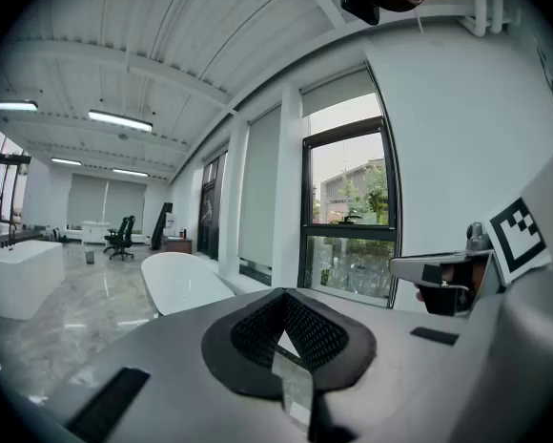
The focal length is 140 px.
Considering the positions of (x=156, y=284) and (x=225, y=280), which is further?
(x=225, y=280)

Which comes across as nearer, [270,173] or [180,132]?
[270,173]

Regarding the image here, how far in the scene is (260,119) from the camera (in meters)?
1.693

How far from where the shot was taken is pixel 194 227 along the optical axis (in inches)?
119.08

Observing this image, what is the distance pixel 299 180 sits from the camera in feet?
4.028

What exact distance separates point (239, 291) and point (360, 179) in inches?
60.38

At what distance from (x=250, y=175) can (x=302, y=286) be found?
1381 millimetres

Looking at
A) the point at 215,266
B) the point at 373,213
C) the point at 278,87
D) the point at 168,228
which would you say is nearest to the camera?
the point at 373,213

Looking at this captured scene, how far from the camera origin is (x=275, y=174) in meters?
1.416

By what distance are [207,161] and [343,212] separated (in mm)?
3093

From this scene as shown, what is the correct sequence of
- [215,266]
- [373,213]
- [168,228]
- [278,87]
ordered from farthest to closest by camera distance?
[168,228]
[215,266]
[278,87]
[373,213]

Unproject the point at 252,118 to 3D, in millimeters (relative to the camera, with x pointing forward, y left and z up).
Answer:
(1802, 365, 1469)

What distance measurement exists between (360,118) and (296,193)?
2.904 ft

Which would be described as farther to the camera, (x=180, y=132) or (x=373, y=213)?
(x=180, y=132)

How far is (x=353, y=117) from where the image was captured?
1.024 m

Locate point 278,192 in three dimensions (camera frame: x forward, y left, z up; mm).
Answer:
(1113, -18, 228)

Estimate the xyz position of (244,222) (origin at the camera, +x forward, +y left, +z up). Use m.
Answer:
(1.726, 0.385, -0.018)

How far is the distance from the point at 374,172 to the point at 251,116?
1.775m

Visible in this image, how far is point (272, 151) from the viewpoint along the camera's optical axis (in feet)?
4.832

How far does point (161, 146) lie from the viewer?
101.20 inches

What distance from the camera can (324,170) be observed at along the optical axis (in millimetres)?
1215

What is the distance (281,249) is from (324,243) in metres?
0.457

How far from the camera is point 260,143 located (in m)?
1.635
